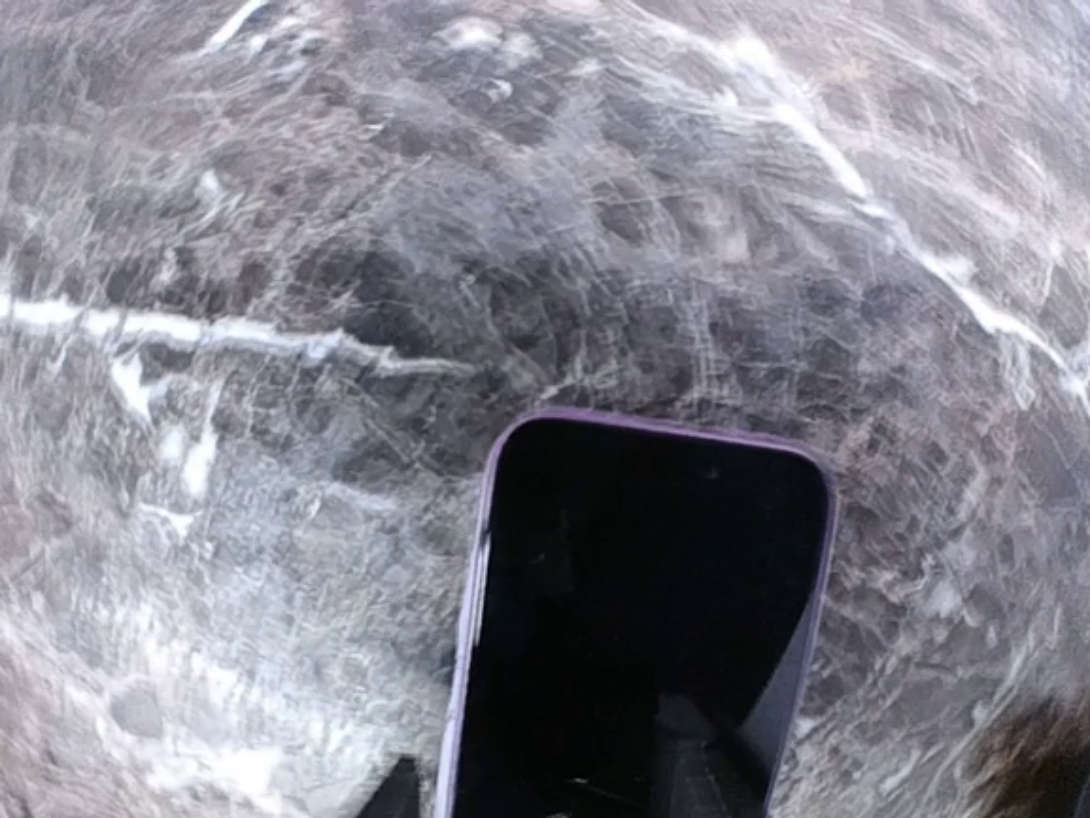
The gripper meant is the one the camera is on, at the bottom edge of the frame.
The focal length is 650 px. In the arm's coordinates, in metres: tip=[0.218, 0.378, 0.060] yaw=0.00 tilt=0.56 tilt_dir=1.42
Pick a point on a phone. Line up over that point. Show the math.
Phone: at (647, 577)
Going straight down, the gripper lands at: (534, 720)
Offset right in the picture ~ 0.022 m
Offset up in the picture ~ 0.031 m
Picture right, in the arm's axes = (cos(yaw), sin(yaw)) = (cos(0.00), sin(0.00)) = (1.000, 0.000)
Picture up, in the arm's axes = (-sin(yaw), cos(yaw)) = (0.000, 1.000)
Move = offset right * picture right + offset up * picture up = 0.022 * (1.000, 0.000) + 0.031 * (0.000, 1.000) = (0.022, 0.031) m
Target = tip + move = (0.218, 0.378) + (0.022, 0.031) = (0.240, 0.409) m
Length of the move = sqrt(0.022**2 + 0.031**2) = 0.038 m
Lined up before moving (within 0.02 m)? 0.038 >= 0.02, so no
